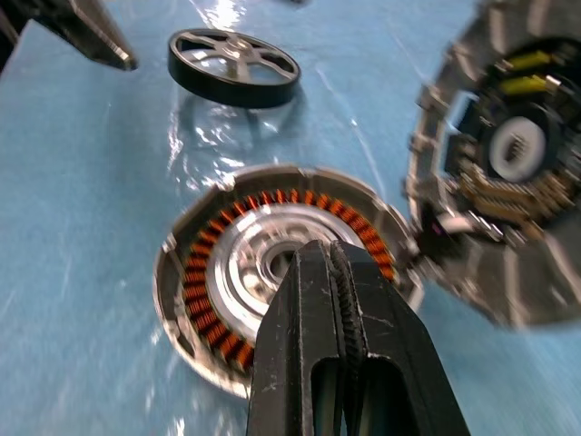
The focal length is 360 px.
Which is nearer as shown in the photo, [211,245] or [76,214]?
[211,245]

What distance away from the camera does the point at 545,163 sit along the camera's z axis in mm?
88

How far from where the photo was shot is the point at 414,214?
5.19 inches

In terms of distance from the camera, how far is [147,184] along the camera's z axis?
194 millimetres

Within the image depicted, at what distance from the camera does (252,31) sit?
302 millimetres

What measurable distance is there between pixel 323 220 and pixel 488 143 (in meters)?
0.064

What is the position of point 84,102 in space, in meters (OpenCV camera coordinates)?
(-0.138, -0.080, 0.242)

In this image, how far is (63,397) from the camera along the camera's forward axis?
129 millimetres

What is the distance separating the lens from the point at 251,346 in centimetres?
11.7

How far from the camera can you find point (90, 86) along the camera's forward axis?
253 mm

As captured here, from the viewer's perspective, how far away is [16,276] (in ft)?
0.523

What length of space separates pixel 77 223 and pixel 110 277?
40mm

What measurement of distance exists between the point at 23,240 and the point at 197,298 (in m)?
0.107

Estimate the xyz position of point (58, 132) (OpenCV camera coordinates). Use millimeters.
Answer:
(-144, -55, 222)

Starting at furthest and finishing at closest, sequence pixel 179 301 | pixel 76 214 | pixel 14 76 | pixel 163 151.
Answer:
pixel 14 76 > pixel 163 151 > pixel 76 214 > pixel 179 301

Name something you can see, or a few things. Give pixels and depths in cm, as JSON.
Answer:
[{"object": "dark-rimmed spoked rotor", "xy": [233, 65], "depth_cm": 21.5}]

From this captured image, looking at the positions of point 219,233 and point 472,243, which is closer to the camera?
point 472,243

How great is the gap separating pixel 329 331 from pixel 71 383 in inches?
4.70
